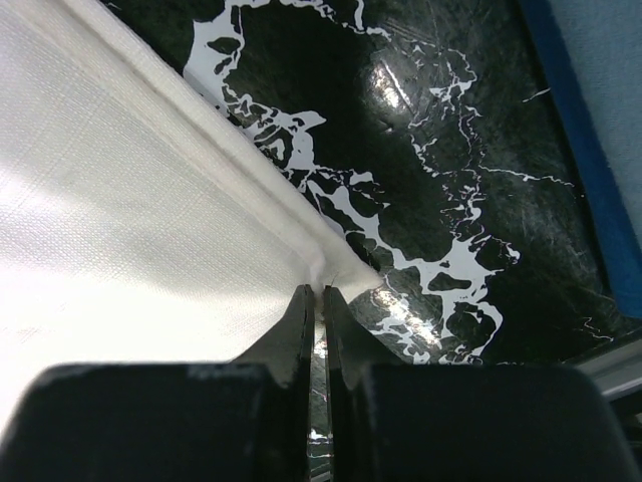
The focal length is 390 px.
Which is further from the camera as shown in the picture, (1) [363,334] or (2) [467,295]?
(2) [467,295]

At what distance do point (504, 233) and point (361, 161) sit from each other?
0.207 feet

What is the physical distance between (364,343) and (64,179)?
108 mm

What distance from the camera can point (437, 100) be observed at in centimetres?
11.7

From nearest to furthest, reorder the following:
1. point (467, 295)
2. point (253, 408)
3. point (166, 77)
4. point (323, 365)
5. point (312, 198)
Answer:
point (253, 408)
point (323, 365)
point (166, 77)
point (312, 198)
point (467, 295)

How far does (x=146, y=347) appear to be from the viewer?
0.567ft

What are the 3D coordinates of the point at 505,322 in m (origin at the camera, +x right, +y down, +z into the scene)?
(0.082, 0.035, 0.178)

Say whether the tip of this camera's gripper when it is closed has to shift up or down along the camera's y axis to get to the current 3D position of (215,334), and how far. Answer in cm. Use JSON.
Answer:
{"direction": "down", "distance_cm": 1.9}

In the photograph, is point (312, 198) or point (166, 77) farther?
point (312, 198)

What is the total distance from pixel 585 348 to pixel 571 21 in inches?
6.70

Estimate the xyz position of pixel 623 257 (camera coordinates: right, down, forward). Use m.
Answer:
(0.104, 0.004, 0.135)

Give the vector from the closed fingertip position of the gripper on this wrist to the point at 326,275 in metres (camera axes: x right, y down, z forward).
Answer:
(0.002, -0.008, 0.002)

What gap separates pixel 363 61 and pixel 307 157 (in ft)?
0.108

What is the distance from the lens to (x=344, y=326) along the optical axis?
0.102 m

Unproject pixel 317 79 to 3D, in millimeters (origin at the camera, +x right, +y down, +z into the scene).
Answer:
(-2, -47, 112)

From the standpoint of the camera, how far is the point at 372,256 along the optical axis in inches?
5.99

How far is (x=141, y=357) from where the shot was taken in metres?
0.178

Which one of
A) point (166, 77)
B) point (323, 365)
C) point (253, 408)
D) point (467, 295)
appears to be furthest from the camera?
point (467, 295)

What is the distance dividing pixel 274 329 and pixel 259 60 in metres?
0.074

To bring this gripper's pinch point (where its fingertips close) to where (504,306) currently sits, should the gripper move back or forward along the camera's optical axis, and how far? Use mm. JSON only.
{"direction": "forward", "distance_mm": 22}

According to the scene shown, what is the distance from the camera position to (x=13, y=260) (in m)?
0.141

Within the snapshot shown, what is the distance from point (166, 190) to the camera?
0.128m

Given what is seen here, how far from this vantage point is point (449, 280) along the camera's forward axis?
161 millimetres

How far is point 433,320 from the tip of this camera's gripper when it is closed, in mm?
59

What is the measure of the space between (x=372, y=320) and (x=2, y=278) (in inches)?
5.77

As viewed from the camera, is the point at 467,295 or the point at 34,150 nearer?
the point at 34,150

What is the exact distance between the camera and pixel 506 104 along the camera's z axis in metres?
0.118
